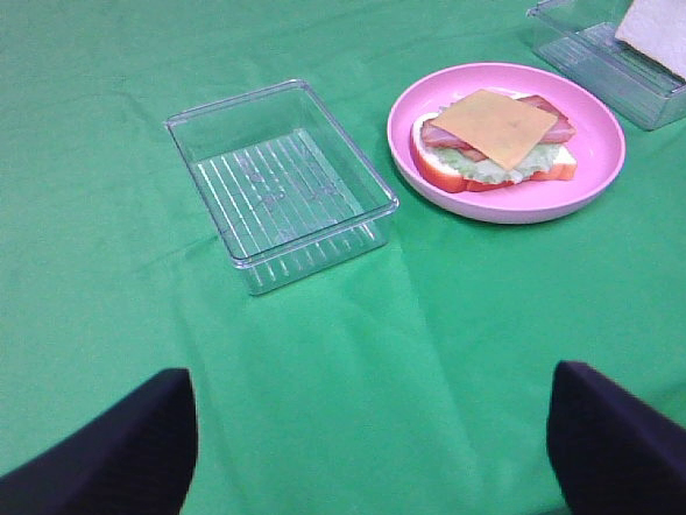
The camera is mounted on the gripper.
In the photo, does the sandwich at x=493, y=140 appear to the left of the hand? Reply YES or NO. NO.
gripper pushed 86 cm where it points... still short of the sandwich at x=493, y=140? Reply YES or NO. NO.
